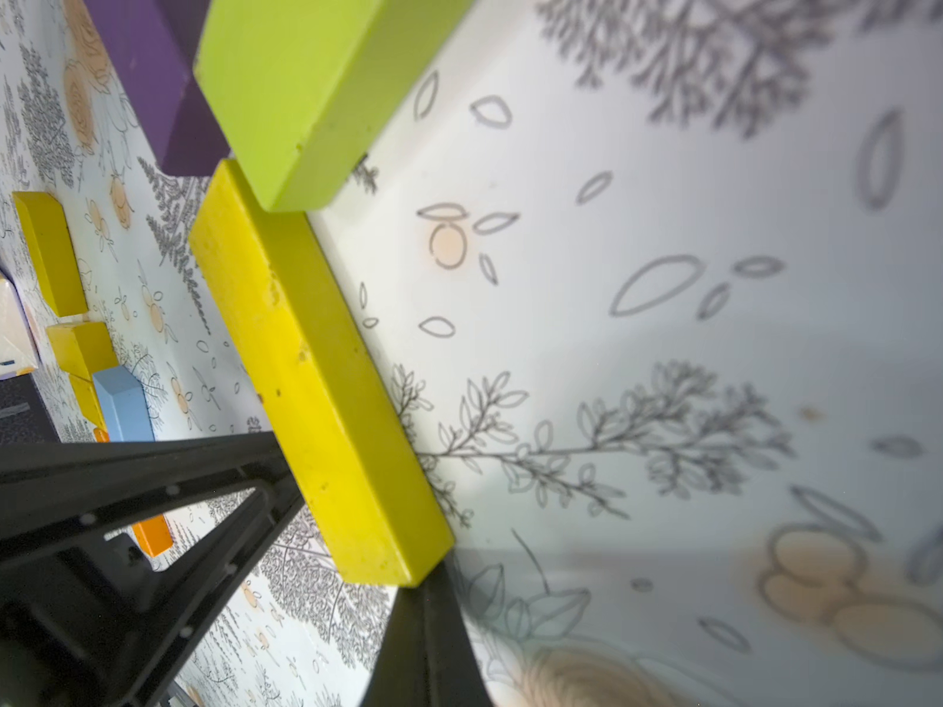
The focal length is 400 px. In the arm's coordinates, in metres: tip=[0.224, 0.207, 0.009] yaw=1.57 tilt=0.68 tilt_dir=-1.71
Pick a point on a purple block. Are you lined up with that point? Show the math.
Purple block: at (148, 30)
Going straight down, the gripper lands at: (431, 570)
Error right in the image ≈ -0.066 m
Error up in the image ≈ 0.111 m
Image right, in the arm's axes = (cos(yaw), sin(yaw)) = (cos(1.57), sin(1.57)) = (0.001, 1.000)
Image up, in the arm's axes = (-sin(yaw), cos(yaw)) = (-1.000, 0.001)
Move = error right × image right + error up × image up = -0.066 × (0.001, 1.000) + 0.111 × (-1.000, 0.001) = (-0.111, -0.066) m
Target = tip + move = (0.224, 0.207) + (-0.111, -0.066) = (0.113, 0.141) m
Length of the move = √((-0.111)² + (-0.066)²) = 0.129 m
Lined up (within 0.02 m)? 0.129 ≥ 0.02, so no
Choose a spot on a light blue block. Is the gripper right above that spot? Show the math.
Light blue block: at (120, 391)
Going straight down, the gripper lands at: (431, 570)
Error right in the image ≈ -0.196 m
Error up in the image ≈ -0.010 m (as if seen from straight overhead; perspective puts the point's pixel above the landing spot)
Image right, in the arm's axes = (cos(yaw), sin(yaw)) = (cos(1.57), sin(1.57)) = (0.001, 1.000)
Image up, in the arm's axes = (-sin(yaw), cos(yaw)) = (-1.000, 0.001)
Move = error right × image right + error up × image up = -0.196 × (0.001, 1.000) + (-0.010) × (-1.000, 0.001) = (0.010, -0.196) m
Target = tip + move = (0.224, 0.207) + (0.010, -0.196) = (0.234, 0.011) m
Length of the move = √(0.010² + (-0.196)²) = 0.196 m
Lined up (within 0.02 m)? 0.196 ≥ 0.02, so no
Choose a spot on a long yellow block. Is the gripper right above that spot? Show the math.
Long yellow block: at (81, 342)
Going straight down, the gripper lands at: (431, 570)
Error right in the image ≈ -0.232 m
Error up in the image ≈ 0.008 m
Image right, in the arm's axes = (cos(yaw), sin(yaw)) = (cos(1.57), sin(1.57)) = (0.001, 1.000)
Image up, in the arm's axes = (-sin(yaw), cos(yaw)) = (-1.000, 0.001)
Move = error right × image right + error up × image up = -0.232 × (0.001, 1.000) + 0.008 × (-1.000, 0.001) = (-0.008, -0.232) m
Target = tip + move = (0.224, 0.207) + (-0.008, -0.232) = (0.216, -0.025) m
Length of the move = √((-0.008)² + (-0.232)²) = 0.232 m
Lined up (within 0.02 m)? 0.232 ≥ 0.02, so no
